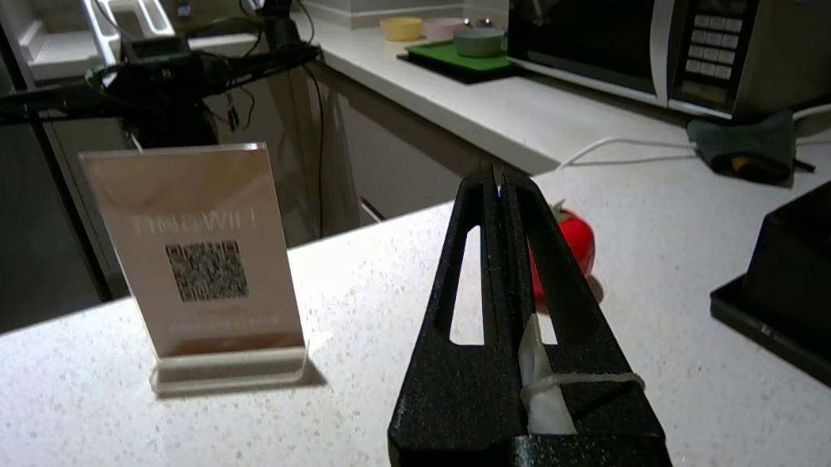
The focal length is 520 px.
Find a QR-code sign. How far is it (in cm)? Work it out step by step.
Pixel: (208, 267)
Edge pixels: (172, 273), (243, 268)
Apparent size = √((243 - 172)² + (273 - 268)²) = 71 px
Actual size ≈ 4.3 cm
Distance from the camera = focal length · actual size / apparent size = 520 · 4.3 / 71 = 31.5 cm
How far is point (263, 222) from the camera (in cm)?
30.5
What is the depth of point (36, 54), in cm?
128.1
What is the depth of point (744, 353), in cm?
35.2
